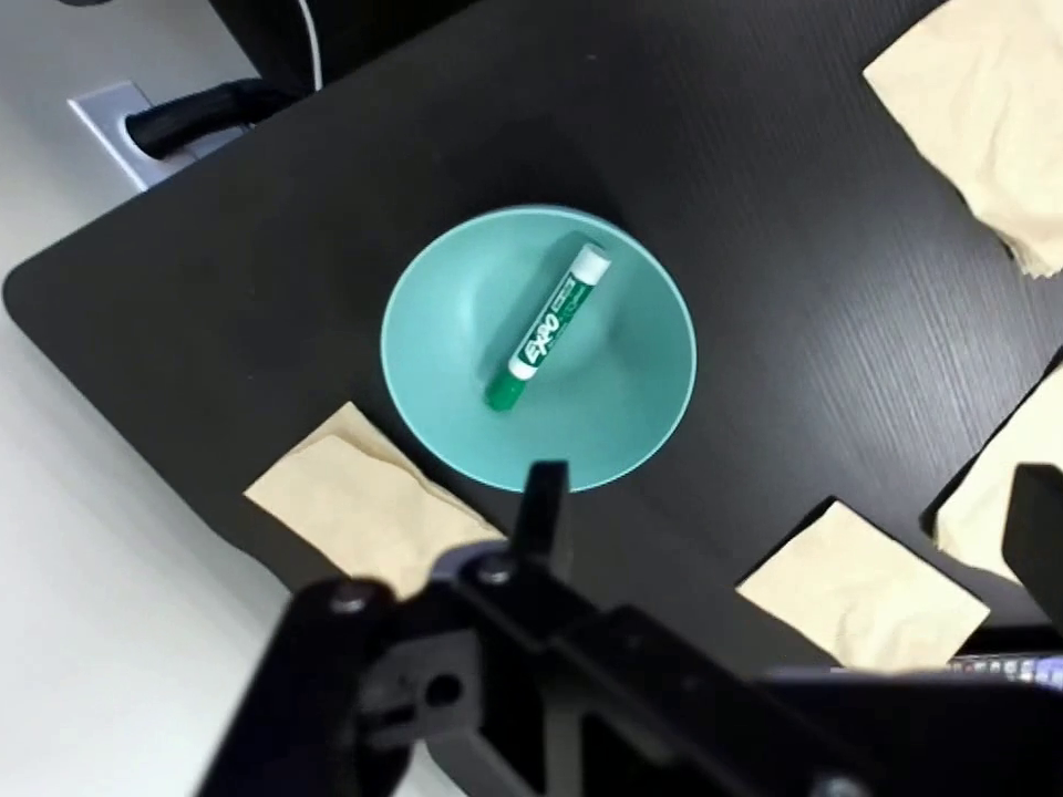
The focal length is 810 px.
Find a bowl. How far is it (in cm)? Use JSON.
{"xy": [616, 409], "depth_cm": 50.6}
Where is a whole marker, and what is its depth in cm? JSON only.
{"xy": [550, 325], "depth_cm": 48.6}
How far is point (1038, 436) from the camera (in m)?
0.552
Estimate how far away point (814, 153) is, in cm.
45.8
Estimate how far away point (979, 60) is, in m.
0.438
